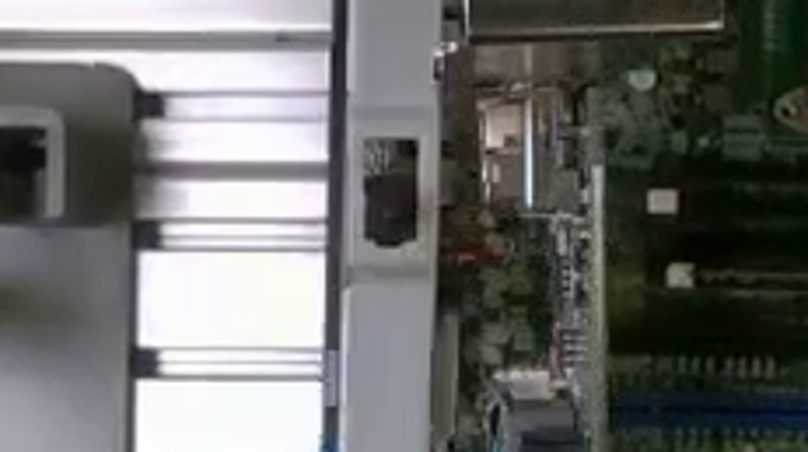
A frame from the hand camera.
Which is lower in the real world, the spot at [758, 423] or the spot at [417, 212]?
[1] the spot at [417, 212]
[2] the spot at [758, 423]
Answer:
2
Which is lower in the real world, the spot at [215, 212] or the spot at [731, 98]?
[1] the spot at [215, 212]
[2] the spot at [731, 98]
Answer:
1
